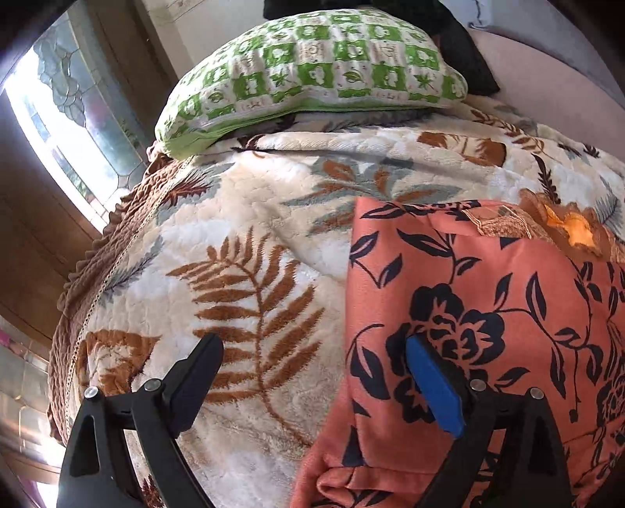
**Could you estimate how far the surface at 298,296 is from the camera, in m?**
0.17 meters

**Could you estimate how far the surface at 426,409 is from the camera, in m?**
0.09 meters

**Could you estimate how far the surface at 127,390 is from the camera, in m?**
0.14 meters

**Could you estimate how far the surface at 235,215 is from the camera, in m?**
0.24 meters

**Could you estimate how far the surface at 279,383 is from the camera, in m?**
0.13 meters

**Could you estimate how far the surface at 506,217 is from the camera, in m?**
0.15 meters

